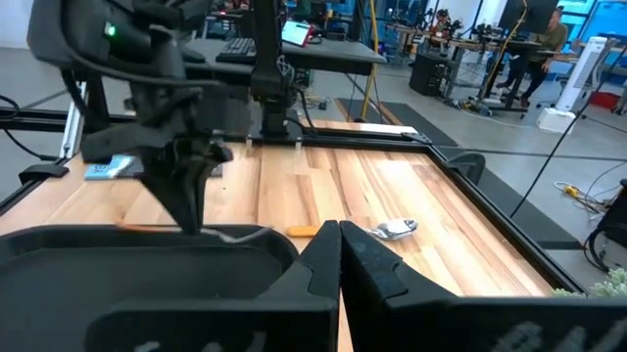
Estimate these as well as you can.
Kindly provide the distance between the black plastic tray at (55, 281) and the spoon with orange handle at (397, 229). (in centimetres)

Approximately 42.0 cm.

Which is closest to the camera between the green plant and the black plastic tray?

I'd say the green plant.

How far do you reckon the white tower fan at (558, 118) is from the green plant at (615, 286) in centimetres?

approx 470.5 cm

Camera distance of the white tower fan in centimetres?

It's about 391.8 cm away.

